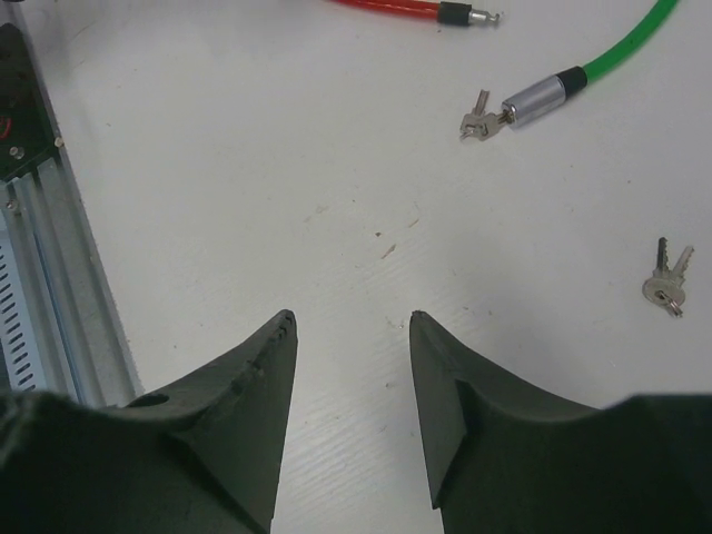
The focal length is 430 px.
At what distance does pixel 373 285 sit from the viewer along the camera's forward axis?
0.33 m

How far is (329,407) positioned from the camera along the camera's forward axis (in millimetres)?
314

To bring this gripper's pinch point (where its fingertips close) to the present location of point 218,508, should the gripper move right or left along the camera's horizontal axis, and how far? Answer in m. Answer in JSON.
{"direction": "left", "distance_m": 0.022}

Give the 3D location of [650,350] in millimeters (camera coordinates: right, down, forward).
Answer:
(185, 51, 271)

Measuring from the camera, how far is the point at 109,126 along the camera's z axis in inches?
16.95

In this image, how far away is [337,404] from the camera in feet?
1.03

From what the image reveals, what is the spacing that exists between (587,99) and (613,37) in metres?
0.05

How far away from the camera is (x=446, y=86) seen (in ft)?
1.14

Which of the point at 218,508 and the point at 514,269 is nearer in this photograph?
the point at 218,508

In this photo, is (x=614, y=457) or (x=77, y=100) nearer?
(x=614, y=457)

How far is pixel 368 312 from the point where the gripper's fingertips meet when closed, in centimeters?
17.4

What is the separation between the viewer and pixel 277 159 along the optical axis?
372 millimetres

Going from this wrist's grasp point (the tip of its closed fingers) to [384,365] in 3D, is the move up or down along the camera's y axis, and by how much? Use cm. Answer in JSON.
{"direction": "down", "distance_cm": 5.1}

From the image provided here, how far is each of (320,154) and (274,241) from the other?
0.273 feet

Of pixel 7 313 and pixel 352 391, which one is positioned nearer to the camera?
pixel 352 391

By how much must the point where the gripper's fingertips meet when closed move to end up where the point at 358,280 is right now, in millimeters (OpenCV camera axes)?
(2, -9, 180)

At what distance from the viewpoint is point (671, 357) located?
0.27 metres

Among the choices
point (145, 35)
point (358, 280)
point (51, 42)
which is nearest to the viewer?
point (358, 280)

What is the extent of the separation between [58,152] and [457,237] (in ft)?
1.35

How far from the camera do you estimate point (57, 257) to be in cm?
41.4

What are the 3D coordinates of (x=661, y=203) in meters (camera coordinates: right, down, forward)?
(0.205, -0.045, 0.289)

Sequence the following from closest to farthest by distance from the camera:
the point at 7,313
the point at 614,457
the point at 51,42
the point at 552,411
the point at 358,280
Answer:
the point at 614,457 → the point at 552,411 → the point at 358,280 → the point at 7,313 → the point at 51,42

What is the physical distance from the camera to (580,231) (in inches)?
11.72

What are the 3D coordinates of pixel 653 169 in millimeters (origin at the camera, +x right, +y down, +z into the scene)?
(203, -69, 295)

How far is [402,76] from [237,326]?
0.25 m

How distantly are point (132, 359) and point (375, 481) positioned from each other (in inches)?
8.92

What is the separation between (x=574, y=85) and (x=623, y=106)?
0.04 meters
